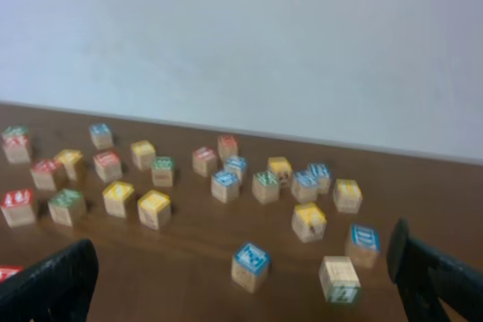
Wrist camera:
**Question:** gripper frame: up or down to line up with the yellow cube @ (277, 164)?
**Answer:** In the end effector's frame, pointing straight at the yellow cube @ (277, 164) requires the gripper to move down.

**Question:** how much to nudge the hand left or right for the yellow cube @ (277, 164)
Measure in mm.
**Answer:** With respect to the gripper tips, the lateral displacement of the yellow cube @ (277, 164) is 59 millimeters to the right.

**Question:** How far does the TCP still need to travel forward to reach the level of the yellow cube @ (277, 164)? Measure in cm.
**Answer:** Measured along the approach axis, the fingertips are short of the yellow cube @ (277, 164) by 36.0 centimeters.

